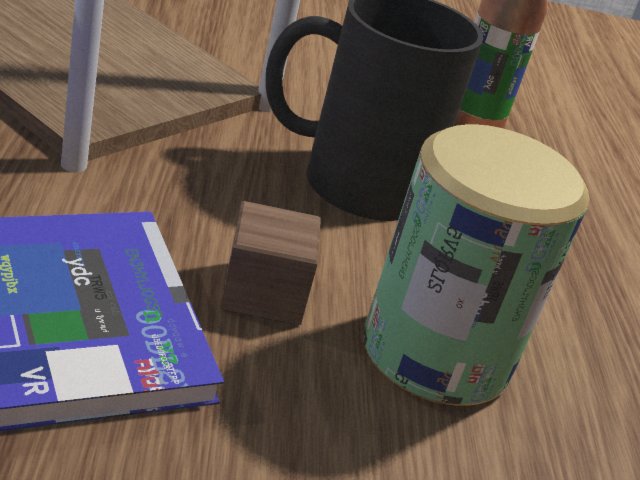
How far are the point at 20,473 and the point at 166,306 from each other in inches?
4.12

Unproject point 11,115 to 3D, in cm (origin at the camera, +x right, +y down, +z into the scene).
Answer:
(-17.8, -7.2, 58.0)

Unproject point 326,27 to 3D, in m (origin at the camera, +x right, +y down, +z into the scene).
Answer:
(0.004, -0.117, 0.553)

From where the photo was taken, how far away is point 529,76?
2.612 ft

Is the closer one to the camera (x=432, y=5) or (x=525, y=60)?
(x=432, y=5)

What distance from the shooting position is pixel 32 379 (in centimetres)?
39.9

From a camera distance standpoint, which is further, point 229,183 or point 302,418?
point 229,183

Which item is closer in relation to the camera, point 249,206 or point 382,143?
point 249,206

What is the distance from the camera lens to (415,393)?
45.5 centimetres

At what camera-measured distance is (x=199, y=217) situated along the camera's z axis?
539mm

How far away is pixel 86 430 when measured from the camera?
401 mm

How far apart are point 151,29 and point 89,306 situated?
30.1 cm

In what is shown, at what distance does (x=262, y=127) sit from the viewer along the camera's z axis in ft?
2.08

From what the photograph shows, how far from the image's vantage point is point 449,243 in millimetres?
412

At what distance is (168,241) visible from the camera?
515 millimetres

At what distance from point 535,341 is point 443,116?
0.13 metres

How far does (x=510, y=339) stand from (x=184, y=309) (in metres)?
0.14
